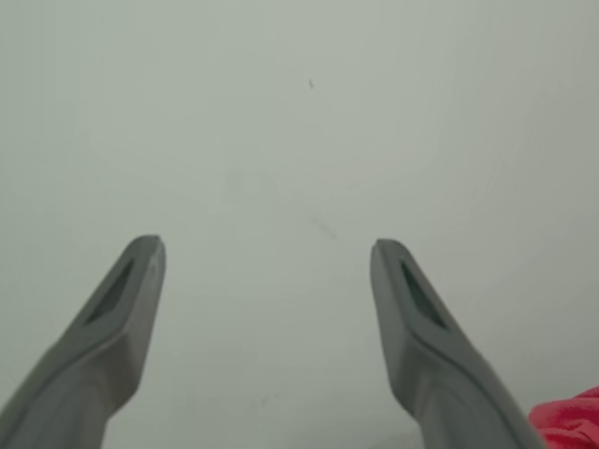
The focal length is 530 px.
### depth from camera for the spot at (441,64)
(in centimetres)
roughly 56.5 centimetres

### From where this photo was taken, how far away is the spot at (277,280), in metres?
roughly 0.618 metres

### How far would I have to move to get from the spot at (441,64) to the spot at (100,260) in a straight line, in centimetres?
roughly 43.7 centimetres

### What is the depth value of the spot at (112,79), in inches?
roughly 21.4 inches

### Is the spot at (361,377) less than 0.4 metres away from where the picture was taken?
no

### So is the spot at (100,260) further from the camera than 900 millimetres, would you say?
no

